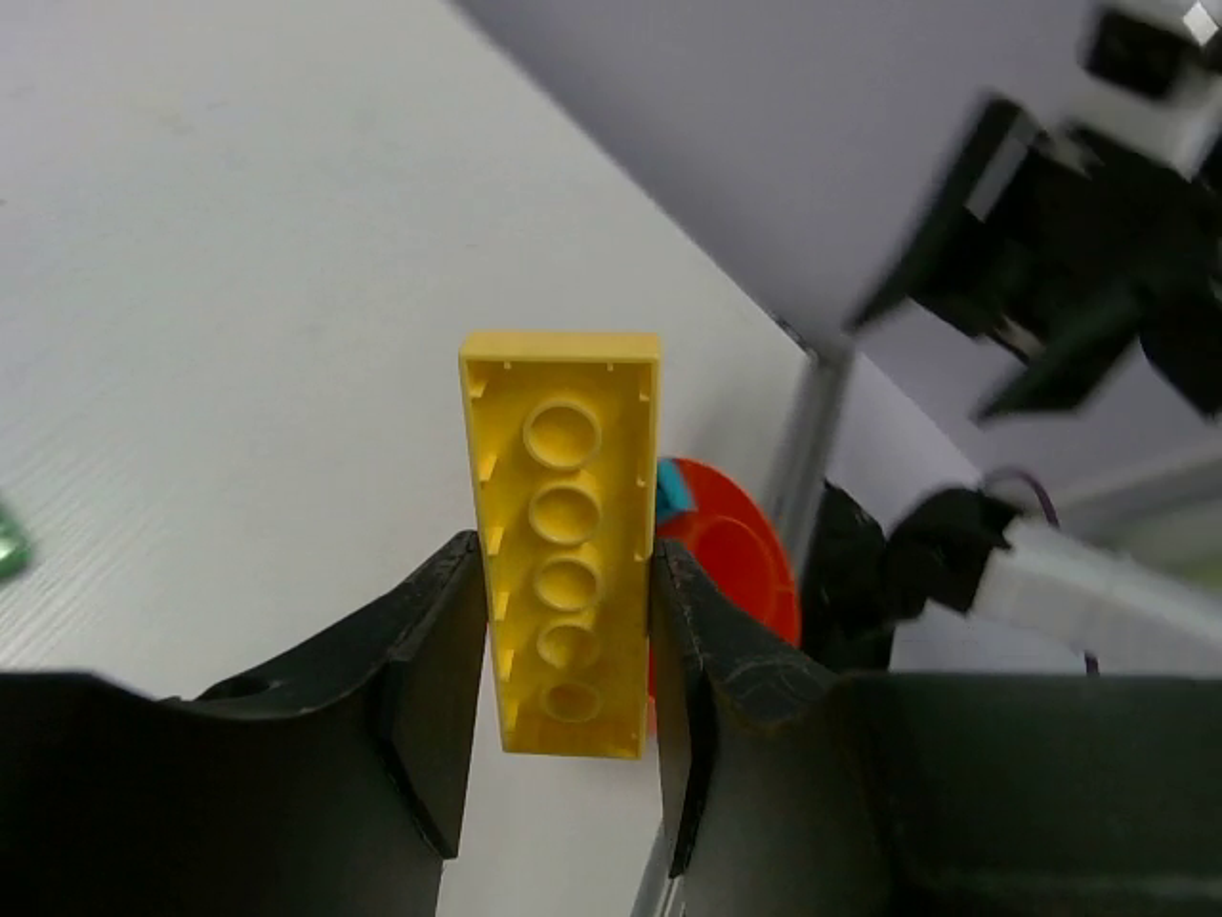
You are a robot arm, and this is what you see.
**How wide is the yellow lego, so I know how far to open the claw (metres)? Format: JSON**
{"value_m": 0.032}

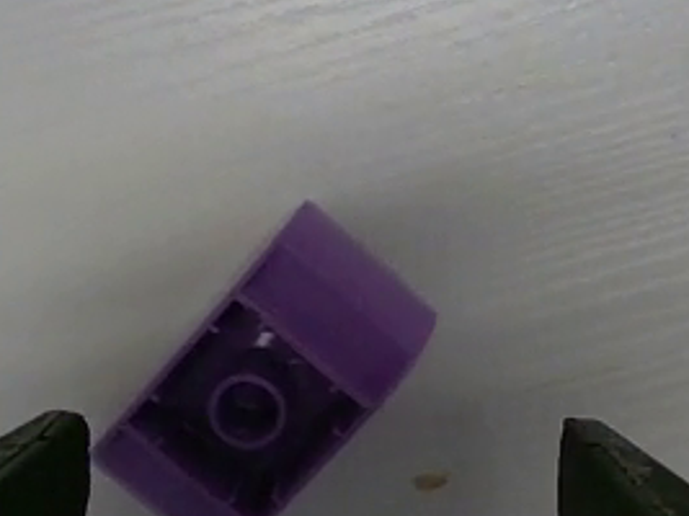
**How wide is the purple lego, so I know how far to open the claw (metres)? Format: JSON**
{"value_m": 0.031}

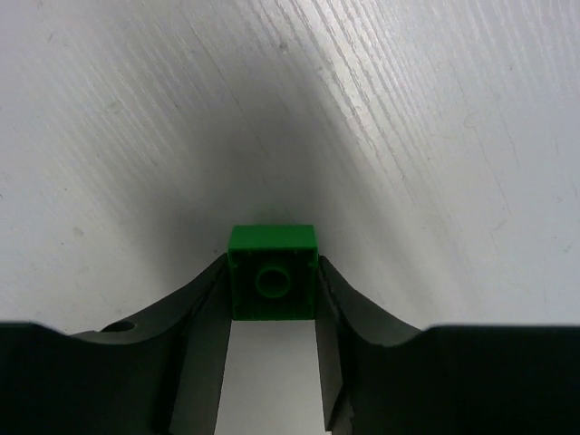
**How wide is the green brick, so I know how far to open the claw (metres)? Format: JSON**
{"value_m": 0.031}

